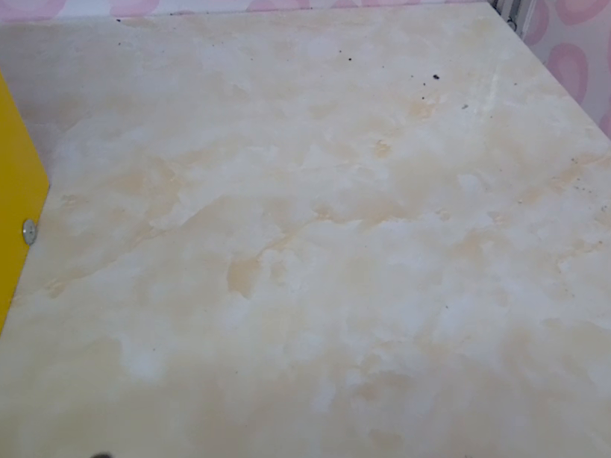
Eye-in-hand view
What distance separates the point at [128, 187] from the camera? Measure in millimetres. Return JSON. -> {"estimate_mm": 275}
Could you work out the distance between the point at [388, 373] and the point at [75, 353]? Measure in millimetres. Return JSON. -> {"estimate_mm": 124}
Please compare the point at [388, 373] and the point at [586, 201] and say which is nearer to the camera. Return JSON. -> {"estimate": "point at [388, 373]"}
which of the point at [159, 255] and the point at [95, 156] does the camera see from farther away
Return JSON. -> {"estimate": "point at [95, 156]"}
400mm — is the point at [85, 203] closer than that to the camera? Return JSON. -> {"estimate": true}
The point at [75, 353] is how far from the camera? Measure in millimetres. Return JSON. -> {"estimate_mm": 213}
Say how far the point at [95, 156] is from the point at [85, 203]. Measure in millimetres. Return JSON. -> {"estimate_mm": 35}
